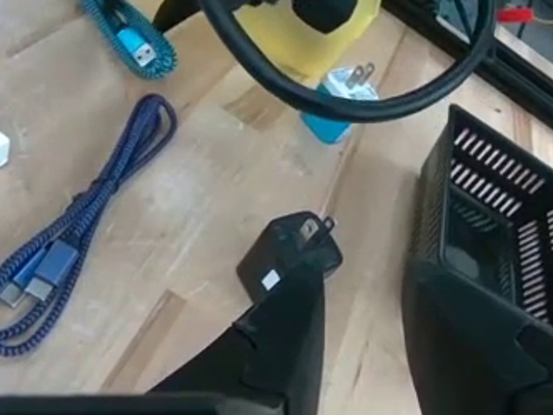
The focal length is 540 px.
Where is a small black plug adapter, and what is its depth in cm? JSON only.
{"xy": [297, 240], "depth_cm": 24.3}
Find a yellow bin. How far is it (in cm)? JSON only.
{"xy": [303, 52], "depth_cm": 40.1}
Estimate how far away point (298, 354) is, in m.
0.070
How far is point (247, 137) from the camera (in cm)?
32.9
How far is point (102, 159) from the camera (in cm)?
26.6
